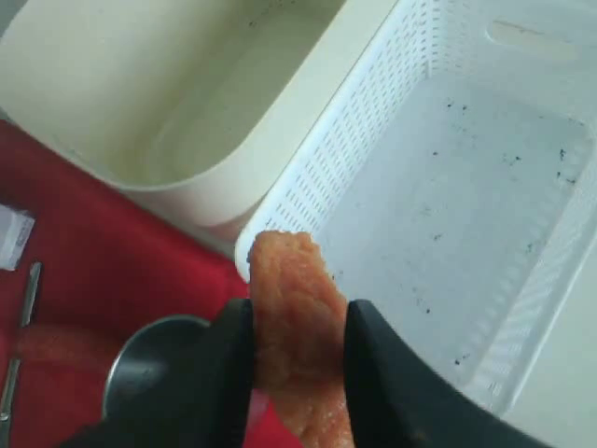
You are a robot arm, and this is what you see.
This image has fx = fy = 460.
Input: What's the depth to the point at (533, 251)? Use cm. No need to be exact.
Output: 29 cm or so.
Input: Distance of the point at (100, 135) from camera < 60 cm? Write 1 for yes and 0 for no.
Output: 1
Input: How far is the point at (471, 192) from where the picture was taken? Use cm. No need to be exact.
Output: 31 cm or so.
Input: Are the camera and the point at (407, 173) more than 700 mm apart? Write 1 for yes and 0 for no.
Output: 0
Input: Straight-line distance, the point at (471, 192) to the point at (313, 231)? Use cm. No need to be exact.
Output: Roughly 11 cm.
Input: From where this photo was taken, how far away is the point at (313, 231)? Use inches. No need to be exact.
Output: Looks like 12 in.
